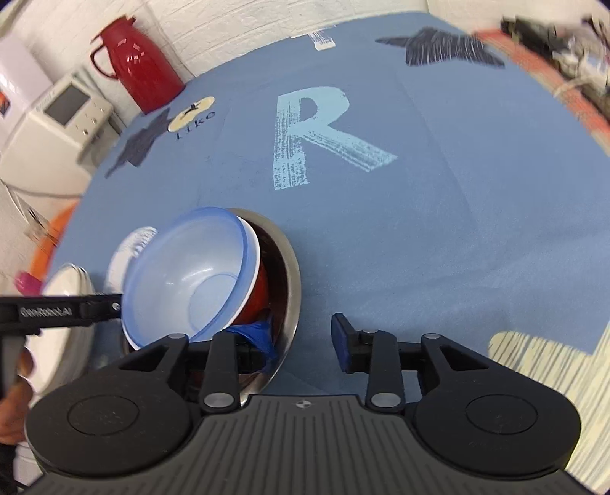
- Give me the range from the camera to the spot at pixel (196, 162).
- 349 mm
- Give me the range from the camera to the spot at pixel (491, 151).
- 203 mm
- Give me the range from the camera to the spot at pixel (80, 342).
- 209 mm
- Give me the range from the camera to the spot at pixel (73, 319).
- 123 mm
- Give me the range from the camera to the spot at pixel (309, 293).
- 195 mm
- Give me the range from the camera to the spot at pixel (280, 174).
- 272 mm
